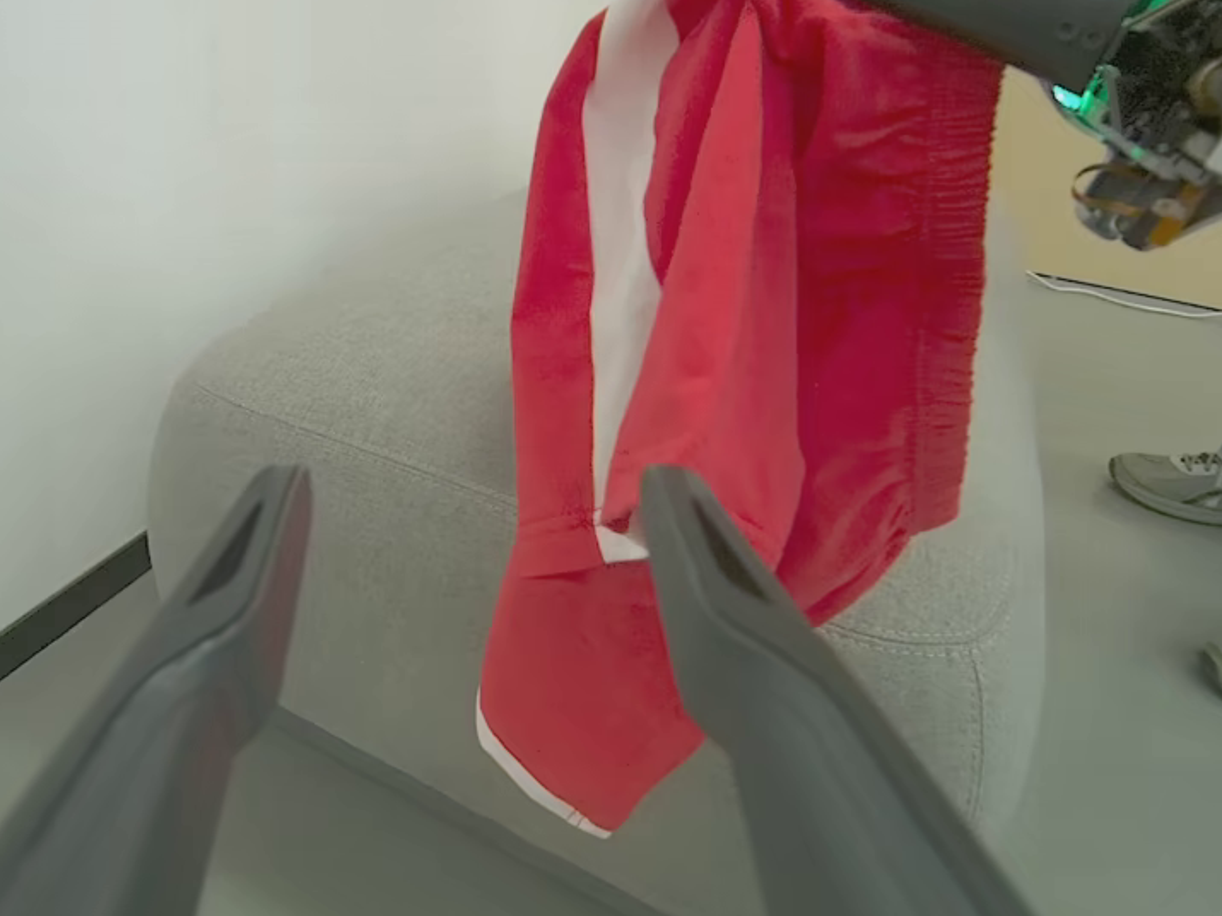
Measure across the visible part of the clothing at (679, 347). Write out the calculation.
Real span ~ 13.2 cm
Edges: (511, 323), (972, 390)
Apparent span = sqrt((972 - 511)**2 + (390 - 323)**2) = 466 px
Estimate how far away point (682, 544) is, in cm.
8.7
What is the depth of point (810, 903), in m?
0.061
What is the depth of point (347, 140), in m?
0.907
